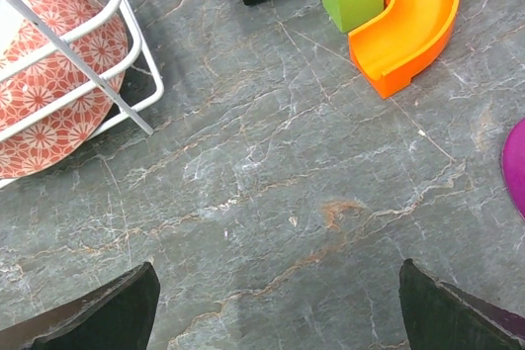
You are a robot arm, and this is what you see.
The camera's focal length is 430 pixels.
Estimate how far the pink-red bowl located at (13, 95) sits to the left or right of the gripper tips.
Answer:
116 mm to the left
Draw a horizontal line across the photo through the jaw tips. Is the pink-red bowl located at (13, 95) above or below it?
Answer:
above
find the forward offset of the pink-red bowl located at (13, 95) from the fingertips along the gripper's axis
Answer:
about 79 mm
